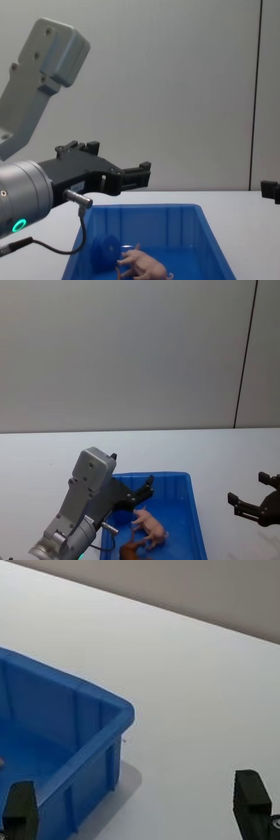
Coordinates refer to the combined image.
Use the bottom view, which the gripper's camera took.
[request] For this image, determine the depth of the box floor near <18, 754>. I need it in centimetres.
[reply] ~39.4 centimetres
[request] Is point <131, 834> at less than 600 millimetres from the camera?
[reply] yes
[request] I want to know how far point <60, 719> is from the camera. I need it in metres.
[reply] ~0.385 metres
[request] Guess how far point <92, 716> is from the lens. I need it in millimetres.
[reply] ~363 millimetres
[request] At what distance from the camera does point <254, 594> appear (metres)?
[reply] ~0.539 metres
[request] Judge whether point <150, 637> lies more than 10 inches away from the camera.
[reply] yes
